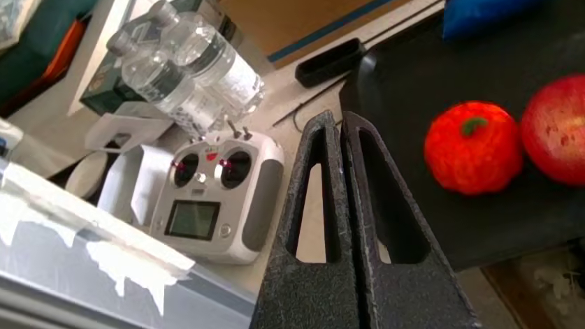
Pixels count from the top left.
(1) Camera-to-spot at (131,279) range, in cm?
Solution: 30.8 centimeters
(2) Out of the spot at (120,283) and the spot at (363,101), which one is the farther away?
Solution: the spot at (363,101)
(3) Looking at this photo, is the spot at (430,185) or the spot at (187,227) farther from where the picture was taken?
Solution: the spot at (187,227)
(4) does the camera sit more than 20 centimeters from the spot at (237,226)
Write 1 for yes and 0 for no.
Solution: 1
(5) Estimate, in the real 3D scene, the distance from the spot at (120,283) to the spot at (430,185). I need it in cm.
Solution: 27.9 centimeters
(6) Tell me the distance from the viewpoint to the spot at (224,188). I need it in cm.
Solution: 53.8 centimeters
